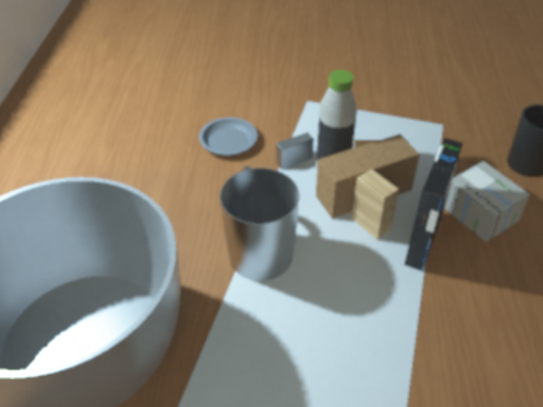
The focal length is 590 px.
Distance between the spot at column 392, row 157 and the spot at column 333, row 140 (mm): 79
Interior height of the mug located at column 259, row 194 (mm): 98
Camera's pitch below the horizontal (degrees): 46
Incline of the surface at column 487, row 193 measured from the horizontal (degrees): 0
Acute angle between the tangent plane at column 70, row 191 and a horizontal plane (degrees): 89
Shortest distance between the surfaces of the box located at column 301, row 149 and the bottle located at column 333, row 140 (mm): 9
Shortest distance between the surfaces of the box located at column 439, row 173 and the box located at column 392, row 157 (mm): 40
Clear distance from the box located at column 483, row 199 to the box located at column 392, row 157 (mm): 46
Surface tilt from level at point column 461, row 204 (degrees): 90
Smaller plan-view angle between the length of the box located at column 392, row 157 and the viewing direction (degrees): 65
